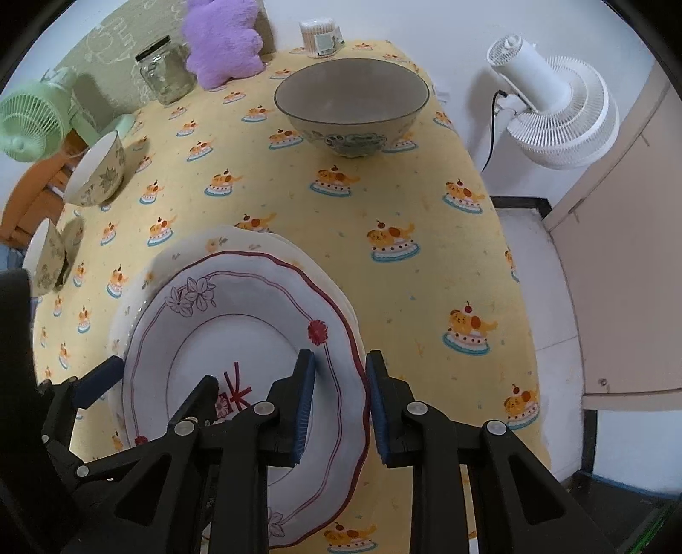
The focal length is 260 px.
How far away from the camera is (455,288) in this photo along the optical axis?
18.0cm

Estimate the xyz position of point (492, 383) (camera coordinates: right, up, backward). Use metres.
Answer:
(0.111, -0.066, -0.157)

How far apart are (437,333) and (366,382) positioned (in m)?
0.09

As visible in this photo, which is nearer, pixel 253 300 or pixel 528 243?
pixel 253 300

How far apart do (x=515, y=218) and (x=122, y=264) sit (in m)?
1.31

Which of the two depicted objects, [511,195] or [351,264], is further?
[511,195]

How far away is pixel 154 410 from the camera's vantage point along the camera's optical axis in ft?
0.41

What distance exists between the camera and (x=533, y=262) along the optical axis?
2.963 ft

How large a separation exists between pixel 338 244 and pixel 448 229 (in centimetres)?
8.9

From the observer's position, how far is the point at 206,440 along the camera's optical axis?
63 mm

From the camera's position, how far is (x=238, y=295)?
0.453 ft

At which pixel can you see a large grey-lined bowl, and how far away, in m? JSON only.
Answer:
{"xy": [352, 102], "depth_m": 0.210}

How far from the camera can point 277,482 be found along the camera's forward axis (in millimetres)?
109

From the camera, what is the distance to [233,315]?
13.9cm

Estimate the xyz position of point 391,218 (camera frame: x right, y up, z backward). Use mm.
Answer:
(42, 59, -201)

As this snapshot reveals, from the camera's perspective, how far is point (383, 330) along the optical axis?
17.7 centimetres

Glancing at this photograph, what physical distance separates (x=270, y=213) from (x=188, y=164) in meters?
0.15

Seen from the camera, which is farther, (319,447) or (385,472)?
(385,472)

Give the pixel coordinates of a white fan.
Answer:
[554, 106]
